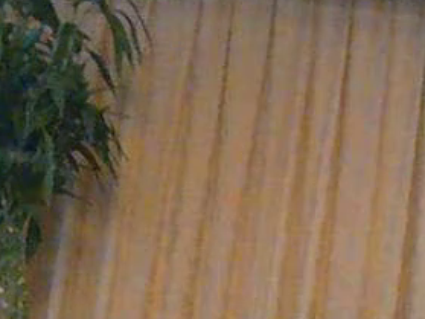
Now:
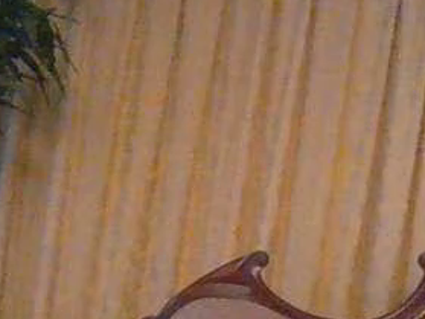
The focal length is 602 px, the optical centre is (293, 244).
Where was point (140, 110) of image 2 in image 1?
[185, 193]
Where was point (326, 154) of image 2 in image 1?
[361, 228]
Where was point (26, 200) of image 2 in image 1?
[80, 280]
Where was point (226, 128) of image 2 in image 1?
[265, 207]
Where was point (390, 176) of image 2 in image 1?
[423, 246]
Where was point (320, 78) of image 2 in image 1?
[352, 157]
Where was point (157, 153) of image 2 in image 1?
[201, 232]
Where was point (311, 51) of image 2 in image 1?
[343, 132]
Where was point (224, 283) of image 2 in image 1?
out of view
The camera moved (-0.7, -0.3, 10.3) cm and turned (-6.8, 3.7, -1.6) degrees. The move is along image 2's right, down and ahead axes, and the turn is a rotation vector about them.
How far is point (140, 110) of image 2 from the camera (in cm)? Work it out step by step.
Same point in image 1: (185, 193)
Lens distortion: small
With the camera's turn undone = (185, 193) rotated by (6.8, -3.7, 1.6) degrees = (145, 115)
Parallax in x = 145 - 140 = 5 px, too small to triangulate
Depth by eye ≈ 240.7 cm
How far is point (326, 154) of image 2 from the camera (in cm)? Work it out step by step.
Same point in image 1: (361, 228)
Lens distortion: small
With the camera's turn undone = (361, 228) rotated by (6.8, -3.7, 1.6) degrees = (324, 158)
Parallax in y = 158 - 154 = 4 px, too small to triangulate
Depth by eye ≈ 243.9 cm
